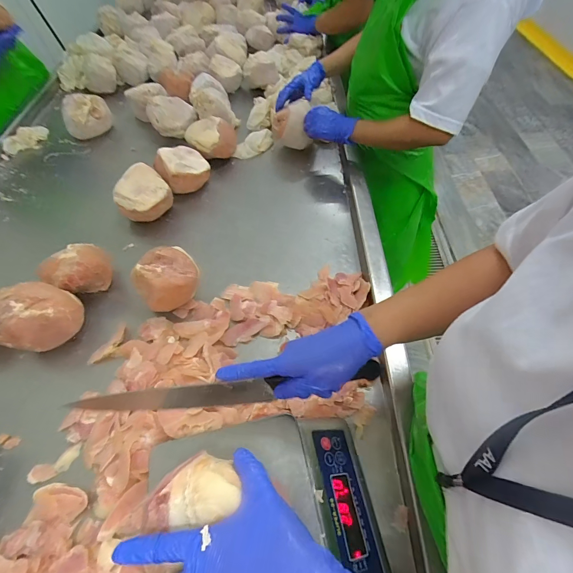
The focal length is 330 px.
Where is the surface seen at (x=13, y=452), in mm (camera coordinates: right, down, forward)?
(-428, 261, 514)

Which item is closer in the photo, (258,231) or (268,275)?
(268,275)

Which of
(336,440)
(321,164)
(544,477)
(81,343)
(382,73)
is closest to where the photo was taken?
(544,477)

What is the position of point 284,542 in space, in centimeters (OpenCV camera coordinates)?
(-0.1, 19.3, 24.8)

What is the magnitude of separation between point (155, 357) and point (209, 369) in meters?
0.099

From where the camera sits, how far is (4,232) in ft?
2.666

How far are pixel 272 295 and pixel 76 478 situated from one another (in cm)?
42.3

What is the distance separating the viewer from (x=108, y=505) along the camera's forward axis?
448mm

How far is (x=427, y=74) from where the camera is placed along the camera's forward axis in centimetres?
61.0

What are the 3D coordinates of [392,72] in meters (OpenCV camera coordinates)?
(0.225, -0.454, 0.697)

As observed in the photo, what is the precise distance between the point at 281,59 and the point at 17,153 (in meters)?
0.976

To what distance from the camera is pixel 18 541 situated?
1.436 feet

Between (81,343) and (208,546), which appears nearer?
(208,546)

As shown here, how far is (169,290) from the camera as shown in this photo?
0.582 meters

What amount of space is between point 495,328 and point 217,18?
6.122ft

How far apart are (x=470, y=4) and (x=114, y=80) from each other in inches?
46.27

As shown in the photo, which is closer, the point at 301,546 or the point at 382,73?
the point at 301,546

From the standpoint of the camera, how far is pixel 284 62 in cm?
129.1

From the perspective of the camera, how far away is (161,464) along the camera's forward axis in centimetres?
39.6

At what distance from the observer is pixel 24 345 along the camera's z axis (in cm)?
55.4

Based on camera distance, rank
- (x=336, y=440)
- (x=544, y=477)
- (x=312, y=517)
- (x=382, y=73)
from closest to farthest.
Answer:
1. (x=544, y=477)
2. (x=312, y=517)
3. (x=336, y=440)
4. (x=382, y=73)

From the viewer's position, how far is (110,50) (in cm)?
131.5

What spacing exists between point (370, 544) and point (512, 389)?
30.5cm
